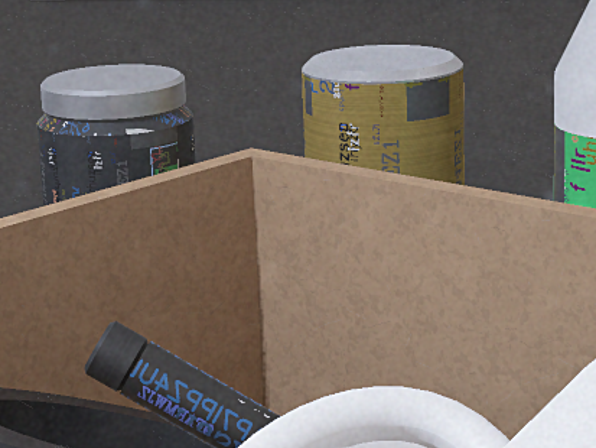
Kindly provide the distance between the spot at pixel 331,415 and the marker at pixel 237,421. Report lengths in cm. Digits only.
9.4

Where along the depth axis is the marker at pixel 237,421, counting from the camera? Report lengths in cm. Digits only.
41.8

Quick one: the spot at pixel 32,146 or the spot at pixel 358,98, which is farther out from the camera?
spot at pixel 32,146

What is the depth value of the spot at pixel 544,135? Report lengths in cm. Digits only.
115.6

